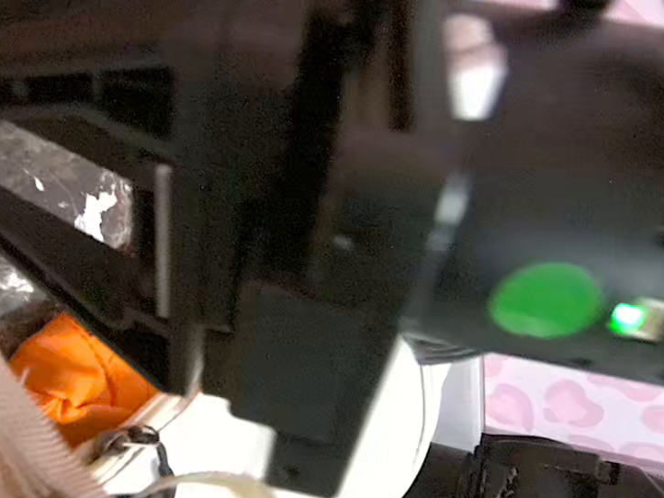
which is deeper the surface at x=635, y=94 or the surface at x=141, y=456
1. the surface at x=141, y=456 2. the surface at x=635, y=94
1.
What depth does the camera see the surface at x=580, y=333 at?
1. 0.107 m 2. 0.076 m 3. 0.054 m 4. 0.038 m
1.
Checking: how far is the surface at x=590, y=221 from my camera right now?
1. 0.098 m 2. 0.066 m
1.
Report the depth value at the surface at x=632, y=143.
1. 0.098 m 2. 0.142 m
1.
